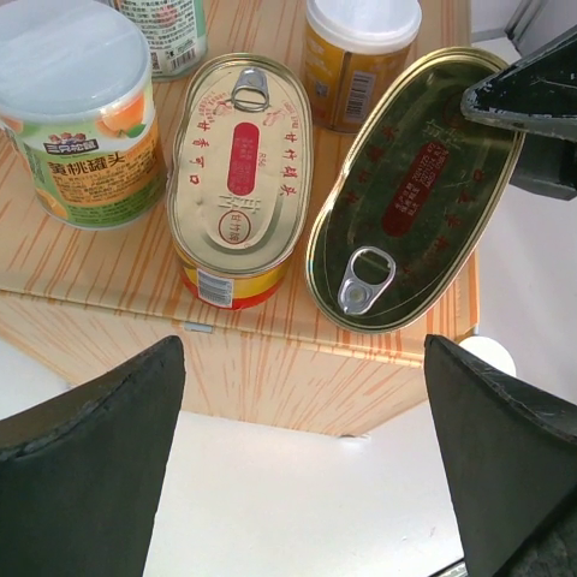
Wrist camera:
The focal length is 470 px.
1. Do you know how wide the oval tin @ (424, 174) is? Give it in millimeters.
70
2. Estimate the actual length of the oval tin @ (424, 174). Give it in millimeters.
148
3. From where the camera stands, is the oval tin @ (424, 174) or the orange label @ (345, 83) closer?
oval tin
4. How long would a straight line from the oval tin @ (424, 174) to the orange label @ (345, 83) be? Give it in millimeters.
99
